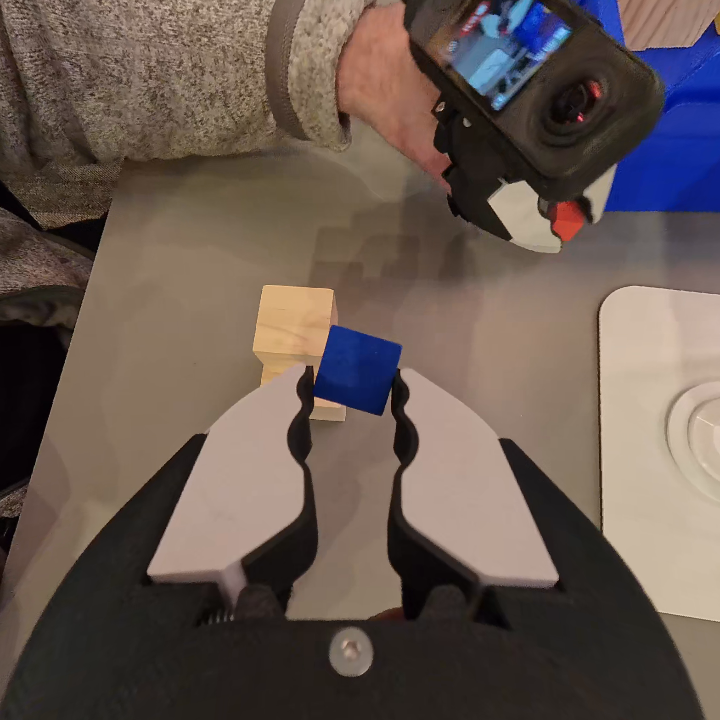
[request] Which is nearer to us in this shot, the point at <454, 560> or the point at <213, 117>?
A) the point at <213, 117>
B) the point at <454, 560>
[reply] B)
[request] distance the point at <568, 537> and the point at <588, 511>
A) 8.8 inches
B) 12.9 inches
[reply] A)
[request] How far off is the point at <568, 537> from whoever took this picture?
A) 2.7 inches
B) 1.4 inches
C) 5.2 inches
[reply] A)
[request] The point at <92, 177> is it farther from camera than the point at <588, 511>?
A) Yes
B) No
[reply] A)
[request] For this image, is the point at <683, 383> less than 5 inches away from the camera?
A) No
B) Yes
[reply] A)
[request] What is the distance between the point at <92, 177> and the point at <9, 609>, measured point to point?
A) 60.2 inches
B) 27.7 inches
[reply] A)
